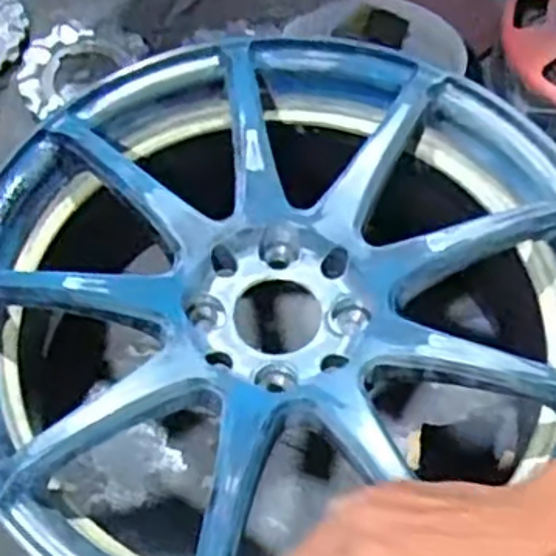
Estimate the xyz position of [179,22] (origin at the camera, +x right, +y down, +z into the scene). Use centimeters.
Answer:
(-10.3, -26.5, 91.5)

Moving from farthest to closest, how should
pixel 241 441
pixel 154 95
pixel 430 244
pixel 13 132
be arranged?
pixel 13 132 → pixel 154 95 → pixel 430 244 → pixel 241 441

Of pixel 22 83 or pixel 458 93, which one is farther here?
pixel 22 83

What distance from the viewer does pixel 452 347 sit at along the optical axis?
0.531 meters

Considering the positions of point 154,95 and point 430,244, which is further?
point 154,95

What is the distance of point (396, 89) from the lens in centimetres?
65.5

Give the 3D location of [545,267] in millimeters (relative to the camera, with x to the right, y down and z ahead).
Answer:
(181, -6, 605)

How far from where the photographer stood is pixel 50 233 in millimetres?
627

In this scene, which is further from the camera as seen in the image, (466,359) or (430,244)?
(430,244)

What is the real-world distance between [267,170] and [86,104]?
0.140 m

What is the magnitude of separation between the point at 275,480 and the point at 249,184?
0.251 metres

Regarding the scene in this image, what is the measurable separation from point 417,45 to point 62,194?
384 millimetres

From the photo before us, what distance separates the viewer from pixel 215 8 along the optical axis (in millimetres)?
927

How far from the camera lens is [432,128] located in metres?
0.653

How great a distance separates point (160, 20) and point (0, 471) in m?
0.569

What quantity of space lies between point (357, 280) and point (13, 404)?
0.241 meters

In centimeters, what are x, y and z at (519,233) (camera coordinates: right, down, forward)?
(15.6, -2.8, 57.9)

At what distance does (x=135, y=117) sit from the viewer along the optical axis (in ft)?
2.101

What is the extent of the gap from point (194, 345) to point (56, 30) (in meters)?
0.479

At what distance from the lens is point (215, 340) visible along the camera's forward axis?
0.564 metres

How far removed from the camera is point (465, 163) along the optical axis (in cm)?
64.9

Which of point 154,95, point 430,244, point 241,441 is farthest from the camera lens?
point 154,95

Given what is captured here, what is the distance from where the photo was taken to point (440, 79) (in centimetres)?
64.0
